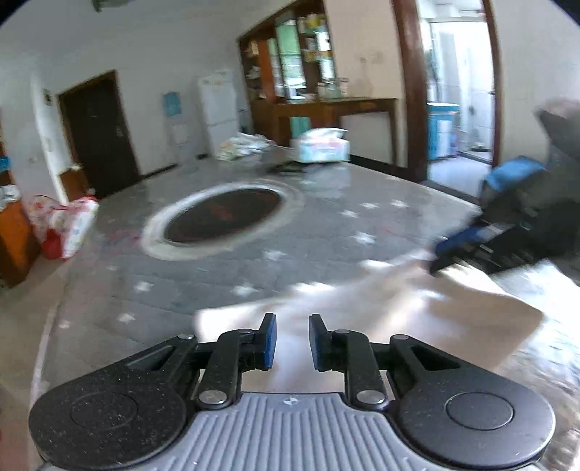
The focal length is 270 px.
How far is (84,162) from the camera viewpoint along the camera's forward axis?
308.0 centimetres

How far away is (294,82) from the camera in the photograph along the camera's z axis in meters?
3.603

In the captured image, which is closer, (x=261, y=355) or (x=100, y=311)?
(x=261, y=355)

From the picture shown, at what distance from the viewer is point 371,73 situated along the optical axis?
1.896m

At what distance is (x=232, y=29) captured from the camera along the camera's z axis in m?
3.204

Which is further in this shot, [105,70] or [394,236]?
[105,70]

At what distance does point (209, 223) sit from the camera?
45.8 centimetres

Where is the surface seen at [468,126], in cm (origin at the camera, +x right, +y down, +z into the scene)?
(253.5, -184.5, 294.3)

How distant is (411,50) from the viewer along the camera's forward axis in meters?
1.498

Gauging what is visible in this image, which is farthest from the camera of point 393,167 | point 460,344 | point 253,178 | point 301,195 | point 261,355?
point 393,167

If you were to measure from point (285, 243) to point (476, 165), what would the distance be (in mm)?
3277

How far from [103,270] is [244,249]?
0.843 ft

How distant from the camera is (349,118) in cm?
240.6

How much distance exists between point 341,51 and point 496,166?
1754 millimetres

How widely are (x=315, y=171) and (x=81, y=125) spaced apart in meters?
4.384

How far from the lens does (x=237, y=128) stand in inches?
147.55

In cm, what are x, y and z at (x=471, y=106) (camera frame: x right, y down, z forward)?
(260.8, -215.4, 282.6)

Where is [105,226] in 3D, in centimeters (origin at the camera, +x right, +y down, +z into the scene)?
(-46.0, -6.7, 54.5)

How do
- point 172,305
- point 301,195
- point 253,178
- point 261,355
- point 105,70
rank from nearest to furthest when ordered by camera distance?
point 261,355, point 172,305, point 301,195, point 253,178, point 105,70

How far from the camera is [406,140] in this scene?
1.970 meters

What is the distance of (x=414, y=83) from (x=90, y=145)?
435.1cm

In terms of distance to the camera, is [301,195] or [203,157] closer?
[301,195]

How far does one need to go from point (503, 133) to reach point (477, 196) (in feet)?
2.475
